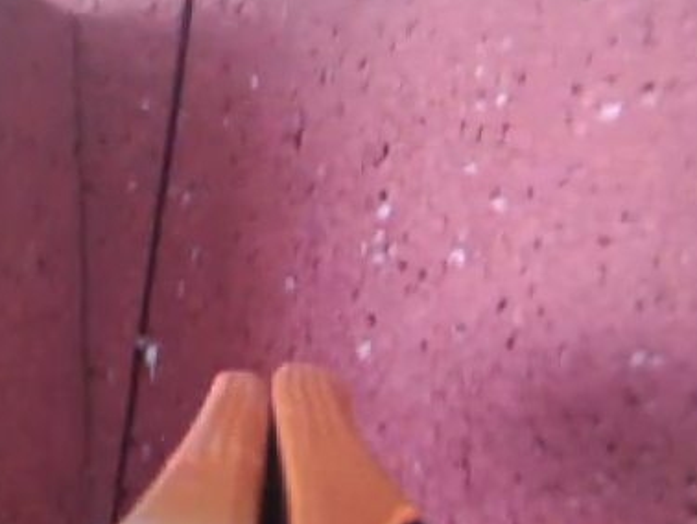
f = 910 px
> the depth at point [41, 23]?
15.6 cm
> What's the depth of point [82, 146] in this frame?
16.9 cm
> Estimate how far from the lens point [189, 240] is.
16.5 cm
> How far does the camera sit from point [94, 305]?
16.8 cm
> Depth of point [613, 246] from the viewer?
15.2 cm
